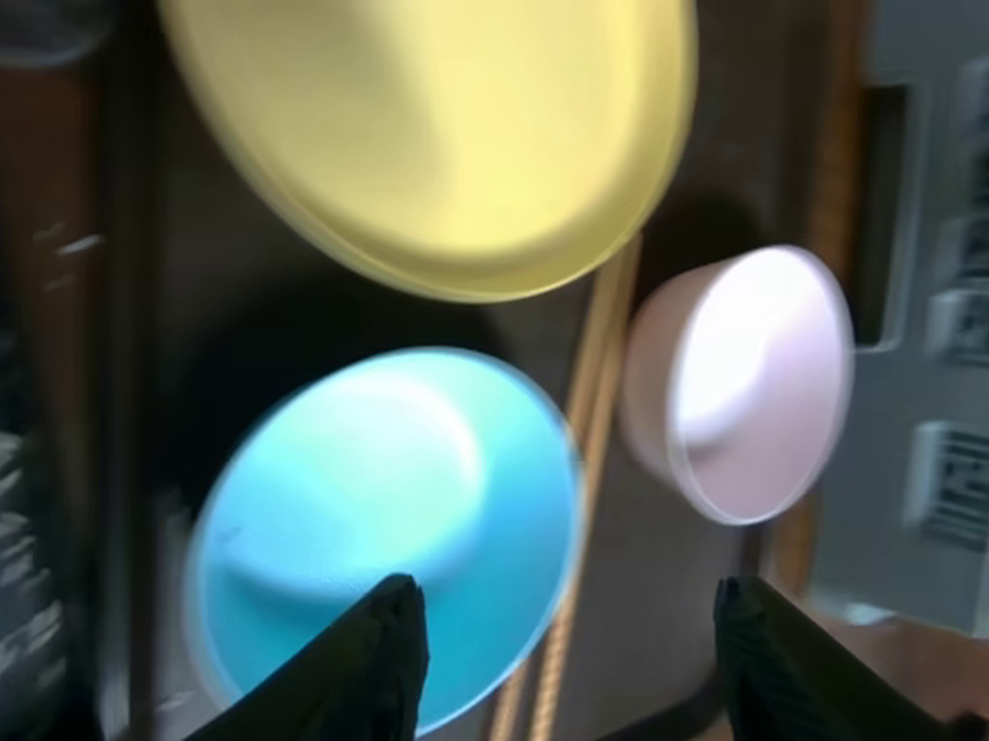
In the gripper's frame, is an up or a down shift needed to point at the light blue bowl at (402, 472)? down
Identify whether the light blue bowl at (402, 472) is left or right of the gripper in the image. left
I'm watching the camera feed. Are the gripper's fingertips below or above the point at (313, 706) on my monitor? above
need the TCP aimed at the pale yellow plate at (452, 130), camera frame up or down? up
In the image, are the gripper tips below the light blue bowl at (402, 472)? yes
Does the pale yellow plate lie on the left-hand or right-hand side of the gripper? left
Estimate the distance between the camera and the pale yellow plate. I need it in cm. approximately 23.4 centimeters
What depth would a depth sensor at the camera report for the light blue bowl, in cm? approximately 23.9 centimeters
